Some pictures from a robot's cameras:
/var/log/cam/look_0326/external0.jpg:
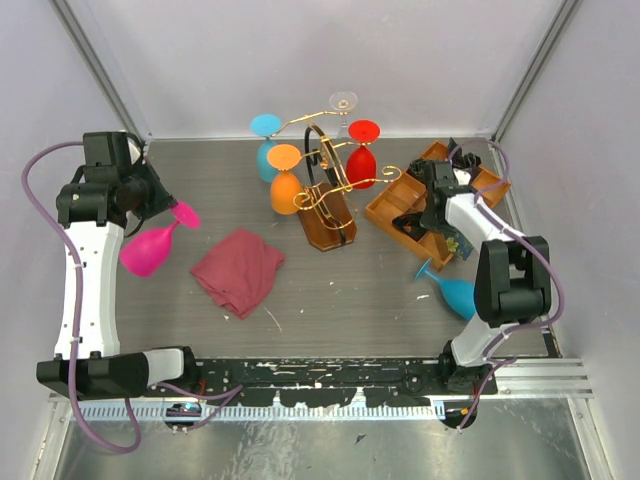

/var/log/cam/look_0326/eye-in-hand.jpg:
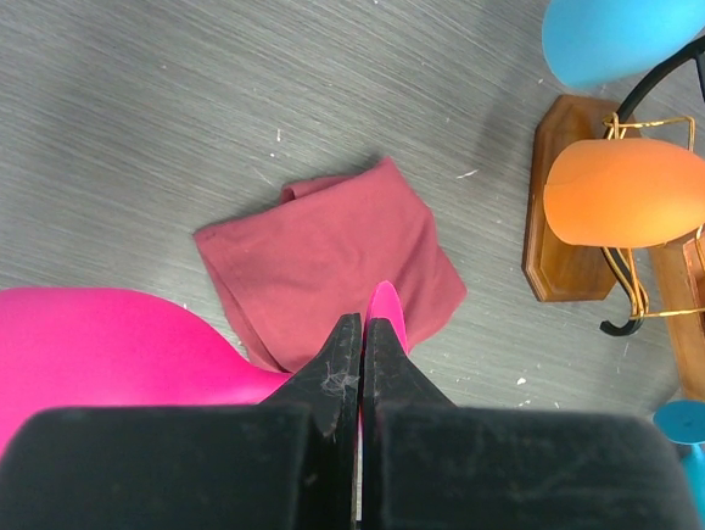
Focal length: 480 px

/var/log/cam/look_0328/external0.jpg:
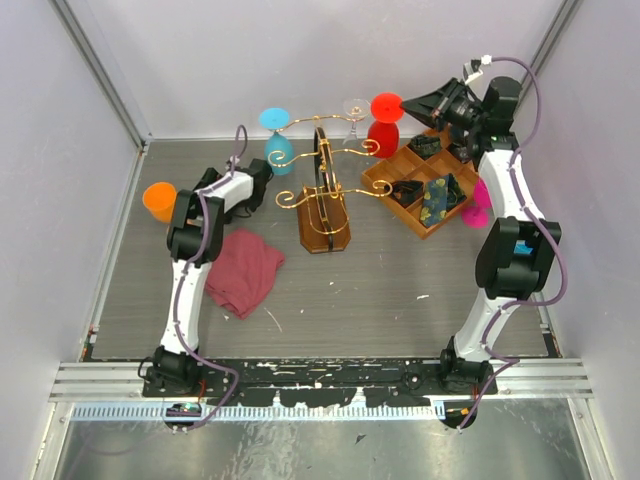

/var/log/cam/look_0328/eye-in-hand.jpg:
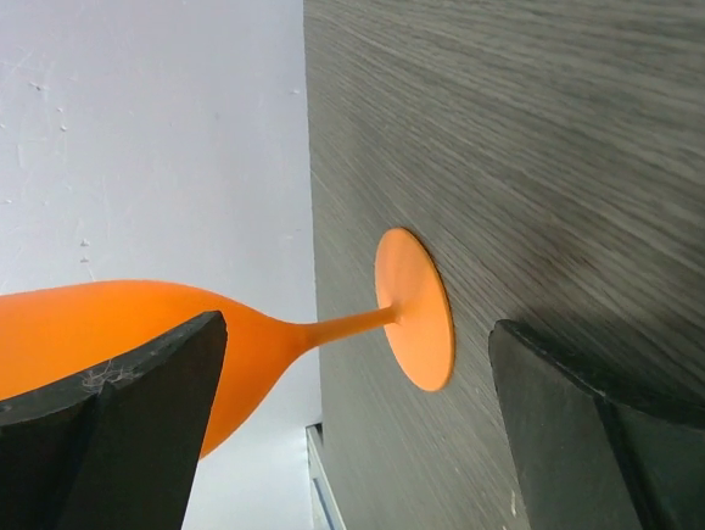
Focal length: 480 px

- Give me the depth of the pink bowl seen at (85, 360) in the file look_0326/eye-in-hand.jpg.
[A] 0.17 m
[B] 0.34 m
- A
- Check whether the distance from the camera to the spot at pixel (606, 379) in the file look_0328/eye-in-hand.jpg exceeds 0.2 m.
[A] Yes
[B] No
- B
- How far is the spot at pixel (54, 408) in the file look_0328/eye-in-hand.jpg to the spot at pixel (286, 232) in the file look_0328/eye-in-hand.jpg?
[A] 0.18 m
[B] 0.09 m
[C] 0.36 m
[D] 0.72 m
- C
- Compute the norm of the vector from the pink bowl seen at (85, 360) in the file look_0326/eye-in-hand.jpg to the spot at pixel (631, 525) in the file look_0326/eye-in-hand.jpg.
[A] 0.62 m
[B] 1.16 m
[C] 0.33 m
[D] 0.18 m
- D
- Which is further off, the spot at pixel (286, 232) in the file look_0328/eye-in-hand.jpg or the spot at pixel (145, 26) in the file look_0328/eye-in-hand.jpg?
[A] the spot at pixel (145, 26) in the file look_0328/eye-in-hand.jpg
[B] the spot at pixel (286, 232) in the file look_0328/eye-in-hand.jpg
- B
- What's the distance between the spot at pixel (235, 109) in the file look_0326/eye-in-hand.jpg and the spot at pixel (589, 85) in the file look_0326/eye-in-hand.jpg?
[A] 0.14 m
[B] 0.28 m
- B
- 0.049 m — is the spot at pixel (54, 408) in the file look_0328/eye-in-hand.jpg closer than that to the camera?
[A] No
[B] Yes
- A
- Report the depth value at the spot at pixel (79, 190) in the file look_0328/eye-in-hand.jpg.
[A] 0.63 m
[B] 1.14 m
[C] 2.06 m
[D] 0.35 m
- D
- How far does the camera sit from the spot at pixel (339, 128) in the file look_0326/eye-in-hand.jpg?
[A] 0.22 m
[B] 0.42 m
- B
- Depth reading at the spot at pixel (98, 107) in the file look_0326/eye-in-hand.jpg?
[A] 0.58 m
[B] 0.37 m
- B
